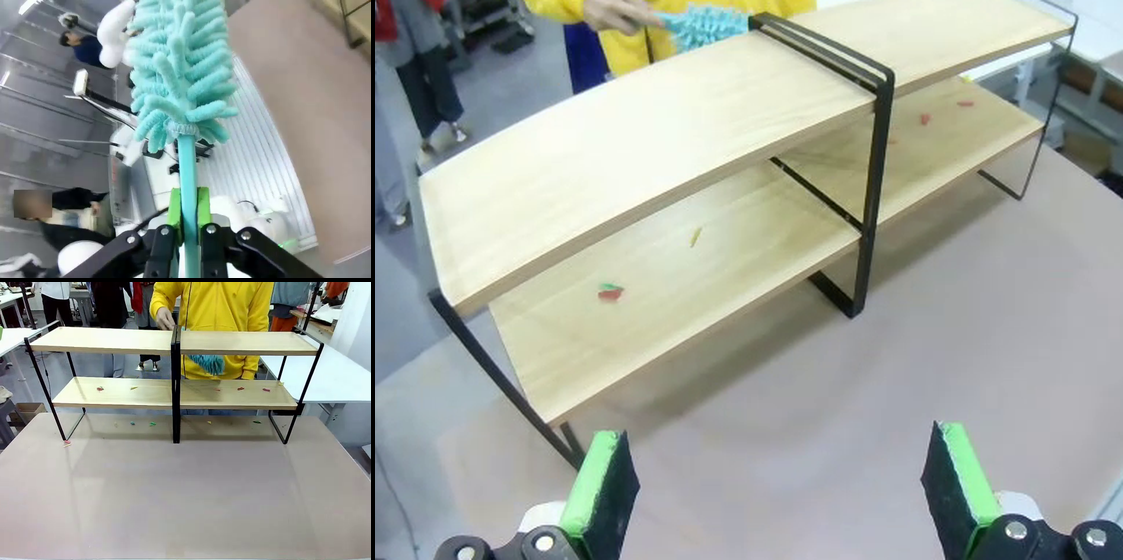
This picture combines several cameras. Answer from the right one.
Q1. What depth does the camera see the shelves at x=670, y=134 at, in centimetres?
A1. The shelves at x=670, y=134 sits about 43.7 centimetres away.

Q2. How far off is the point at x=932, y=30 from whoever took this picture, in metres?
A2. That's 0.554 metres.

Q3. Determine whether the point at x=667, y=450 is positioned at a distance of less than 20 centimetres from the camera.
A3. no

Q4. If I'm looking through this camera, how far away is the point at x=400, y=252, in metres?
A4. Close to 1.957 metres.

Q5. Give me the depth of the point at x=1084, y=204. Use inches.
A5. I'd estimate 32.8 inches.

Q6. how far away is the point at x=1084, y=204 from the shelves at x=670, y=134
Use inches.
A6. 31.1 inches or so.

